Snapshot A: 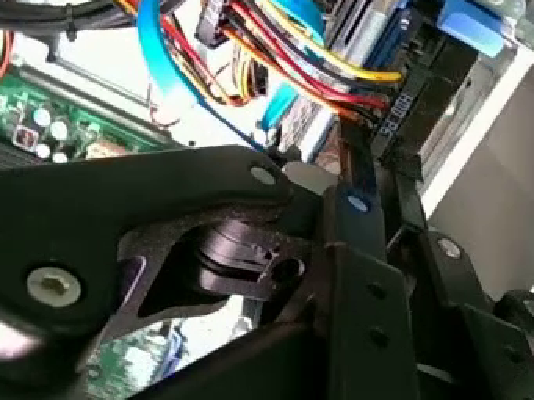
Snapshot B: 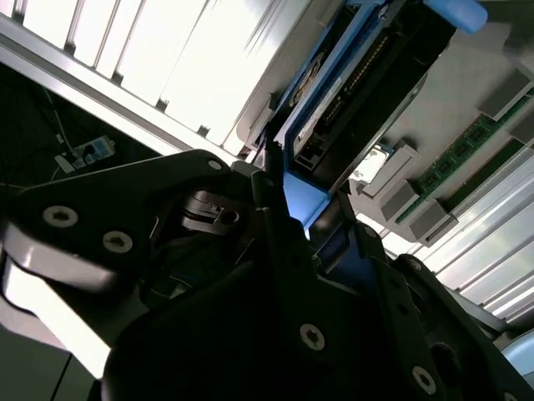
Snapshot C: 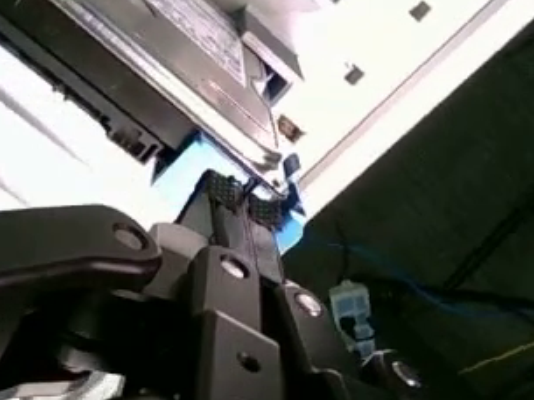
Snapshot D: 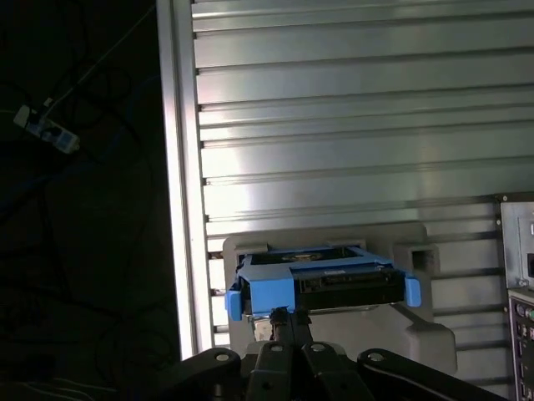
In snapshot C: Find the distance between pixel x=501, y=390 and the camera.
The camera sees pixel x=501, y=390 at a depth of 147.4 centimeters.
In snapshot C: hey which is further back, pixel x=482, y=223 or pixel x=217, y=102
Between pixel x=482, y=223 and pixel x=217, y=102, the more distant from the lens is pixel x=482, y=223.
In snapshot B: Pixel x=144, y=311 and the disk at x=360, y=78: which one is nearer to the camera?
From the camera's viewpoint, the closer of pixel x=144, y=311 and the disk at x=360, y=78 is pixel x=144, y=311.
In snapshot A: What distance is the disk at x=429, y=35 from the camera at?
The depth of the disk at x=429, y=35 is 16.2 centimeters.
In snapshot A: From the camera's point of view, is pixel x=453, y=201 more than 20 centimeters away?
Yes
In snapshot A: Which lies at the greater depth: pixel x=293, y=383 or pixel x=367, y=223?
Of pixel x=293, y=383 and pixel x=367, y=223, the one farther from the camera is pixel x=367, y=223.
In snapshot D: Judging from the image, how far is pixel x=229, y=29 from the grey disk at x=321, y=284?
A straight line from pixel x=229, y=29 to the grey disk at x=321, y=284 would be 29.2 centimeters long.
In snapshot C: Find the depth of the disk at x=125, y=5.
The camera depth at the disk at x=125, y=5 is 19.5 centimeters.
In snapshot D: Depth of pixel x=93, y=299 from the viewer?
The camera is separated from pixel x=93, y=299 by 114.4 centimeters.
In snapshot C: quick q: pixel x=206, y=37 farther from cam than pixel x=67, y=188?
No
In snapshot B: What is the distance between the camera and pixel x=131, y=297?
The z-distance from the camera to pixel x=131, y=297 is 7.0 centimeters.
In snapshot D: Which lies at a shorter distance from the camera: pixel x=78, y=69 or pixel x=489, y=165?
Of pixel x=78, y=69 and pixel x=489, y=165, the shallower in depth is pixel x=489, y=165.
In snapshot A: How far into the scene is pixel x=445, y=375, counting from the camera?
The camera is separated from pixel x=445, y=375 by 9.3 centimeters.
